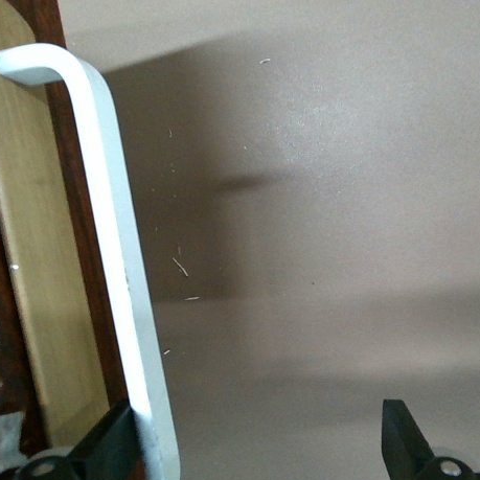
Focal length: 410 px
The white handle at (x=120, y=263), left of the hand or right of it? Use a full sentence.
Relative to my fingers, the white handle at (x=120, y=263) is on my left.
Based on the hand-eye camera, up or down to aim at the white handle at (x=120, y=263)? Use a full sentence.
Aiming the end effector at the white handle at (x=120, y=263) requires, in the camera image, a move up.
